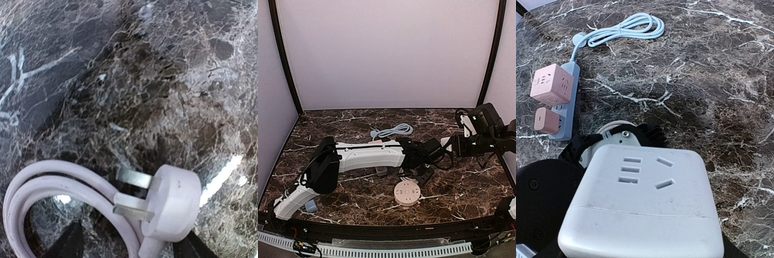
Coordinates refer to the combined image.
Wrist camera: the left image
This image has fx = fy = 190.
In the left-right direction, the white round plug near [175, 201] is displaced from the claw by 1.7 cm right.
